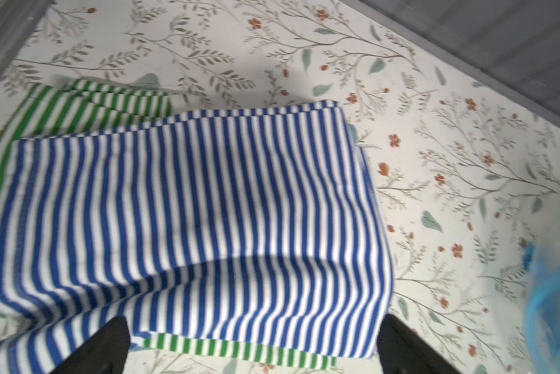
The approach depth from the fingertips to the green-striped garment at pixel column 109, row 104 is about 6.6 inches.
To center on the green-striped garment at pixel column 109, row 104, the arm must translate left.
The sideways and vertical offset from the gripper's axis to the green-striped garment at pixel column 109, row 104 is 4.9 inches to the left and 1.8 inches up.
